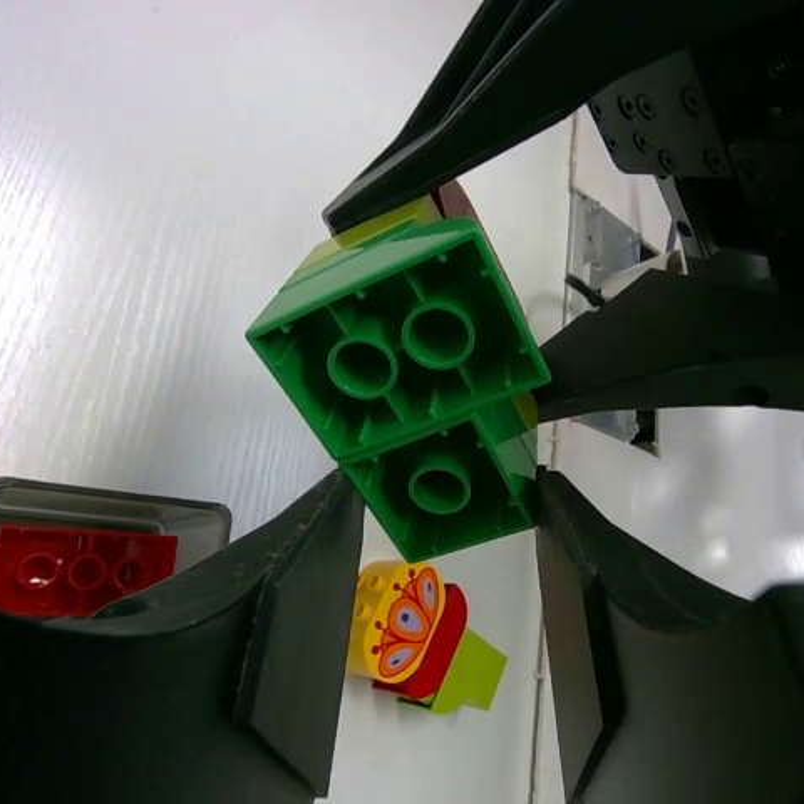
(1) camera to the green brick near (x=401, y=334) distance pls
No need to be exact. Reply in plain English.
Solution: It's roughly 12 cm from the lens.
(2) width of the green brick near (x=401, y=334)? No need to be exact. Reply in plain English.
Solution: 5 cm, roughly.
